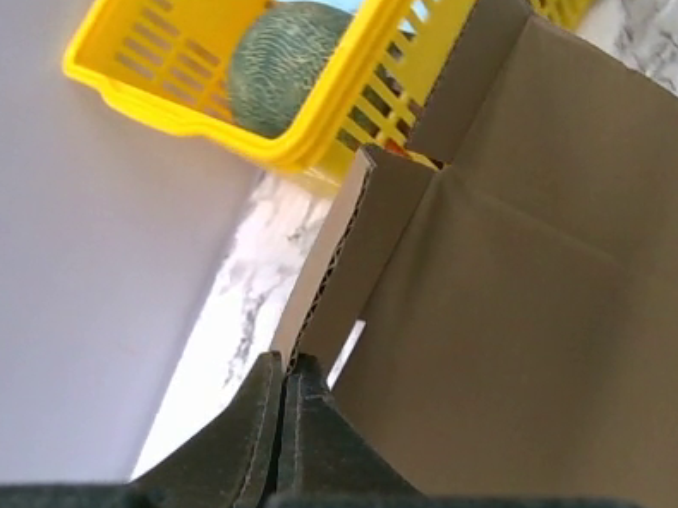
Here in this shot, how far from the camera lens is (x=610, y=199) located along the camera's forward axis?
0.24 m

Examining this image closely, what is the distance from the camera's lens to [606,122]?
0.770 feet

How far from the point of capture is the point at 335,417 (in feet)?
0.34

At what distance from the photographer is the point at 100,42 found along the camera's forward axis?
22.95 inches

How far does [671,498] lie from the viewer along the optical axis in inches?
10.81

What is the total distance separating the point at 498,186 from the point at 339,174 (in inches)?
8.29

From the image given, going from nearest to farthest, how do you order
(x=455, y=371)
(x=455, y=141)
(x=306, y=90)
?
1. (x=455, y=141)
2. (x=455, y=371)
3. (x=306, y=90)

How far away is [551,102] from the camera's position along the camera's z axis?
0.23m

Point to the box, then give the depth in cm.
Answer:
(589, 260), 24.7 cm

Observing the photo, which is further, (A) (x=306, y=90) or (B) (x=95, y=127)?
(B) (x=95, y=127)

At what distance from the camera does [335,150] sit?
0.41 metres

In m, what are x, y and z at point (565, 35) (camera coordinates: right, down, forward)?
(0.074, -0.071, 0.224)

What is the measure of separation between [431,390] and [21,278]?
18.05 inches

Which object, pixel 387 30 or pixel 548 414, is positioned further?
pixel 387 30

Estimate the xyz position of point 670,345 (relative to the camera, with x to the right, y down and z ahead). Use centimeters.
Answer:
(12.9, 3.6, 26.3)

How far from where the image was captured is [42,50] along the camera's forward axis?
0.56 m

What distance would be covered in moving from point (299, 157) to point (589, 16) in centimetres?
35.2

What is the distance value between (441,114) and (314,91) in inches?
7.44
